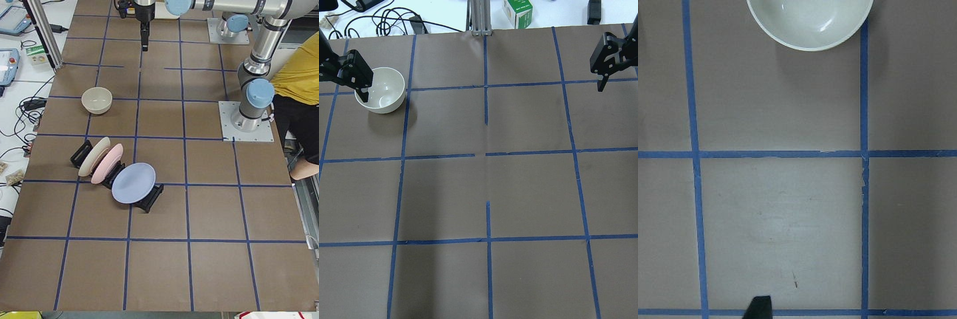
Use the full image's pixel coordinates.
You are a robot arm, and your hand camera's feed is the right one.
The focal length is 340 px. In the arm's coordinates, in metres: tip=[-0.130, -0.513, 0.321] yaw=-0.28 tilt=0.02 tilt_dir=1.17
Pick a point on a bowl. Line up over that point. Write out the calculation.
Bowl: pixel (811, 20)
Where the gripper would land: (858, 196)
Gap right in the picture ≈ -0.058 m
Gap up in the picture ≈ 0.239 m
Picture right, in the arm's axes = (cos(yaw), sin(yaw)) = (cos(-0.28), sin(-0.28)) = (0.961, -0.276)
Picture up, in the arm's axes = (-sin(yaw), cos(yaw)) = (0.276, 0.961)
Move = gap right × picture right + gap up × picture up = -0.058 × (0.961, -0.276) + 0.239 × (0.276, 0.961) = (0.010, 0.246) m
Goal = tip + move = (-0.130, -0.513) + (0.010, 0.246) = (-0.120, -0.267) m
Length of the move = √(0.010² + 0.246²) = 0.246 m
Lined up to begin with (within 0.02 m)? 0.246 ≥ 0.02, so no
